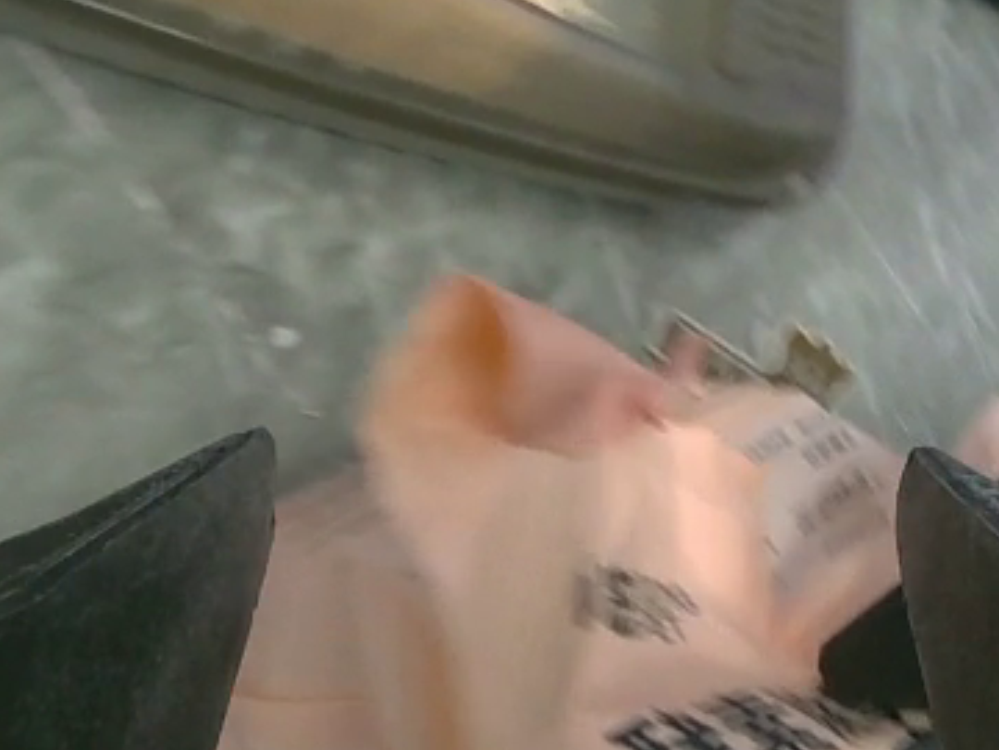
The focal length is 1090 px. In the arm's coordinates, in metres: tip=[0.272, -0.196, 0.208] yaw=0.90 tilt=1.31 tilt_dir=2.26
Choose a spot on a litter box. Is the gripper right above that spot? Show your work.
Litter box: at (548, 68)
Going straight down, the gripper lands at: (169, 597)
Offset right in the image ≈ 0.058 m
Offset up in the image ≈ 0.147 m
Image right, in the arm's axes = (cos(yaw), sin(yaw)) = (cos(0.90), sin(0.90)) = (0.622, 0.783)
Image up, in the arm's axes = (-sin(yaw), cos(yaw)) = (-0.783, 0.622)
Move = offset right · image right + offset up · image up = 0.058 · (0.622, 0.783) + 0.147 · (-0.783, 0.622) = (-0.079, 0.137) m
New position = tip + move = (0.272, -0.196) + (-0.079, 0.137) = (0.193, -0.059) m
Length of the move = √((-0.079)² + 0.137²) = 0.158 m
Lined up (within 0.02 m)? 0.158 ≥ 0.02, so no
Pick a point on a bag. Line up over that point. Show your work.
Bag: at (528, 706)
Going straight down, the gripper lands at: (169, 597)
Offset right in the image ≈ 0.013 m
Offset up in the image ≈ -0.031 m
Image right, in the arm's axes = (cos(yaw), sin(yaw)) = (cos(0.90), sin(0.90)) = (0.622, 0.783)
Image up, in the arm's axes = (-sin(yaw), cos(yaw)) = (-0.783, 0.622)
Move = offset right · image right + offset up · image up = 0.013 · (0.622, 0.783) + (-0.031) · (-0.783, 0.622) = (0.032, -0.009) m
New position = tip + move = (0.272, -0.196) + (0.032, -0.009) = (0.304, -0.205) m
Length of the move = √(0.032² + (-0.009)²) = 0.033 m
Lined up before the move (within 0.02 m)? 0.033 ≥ 0.02, so no
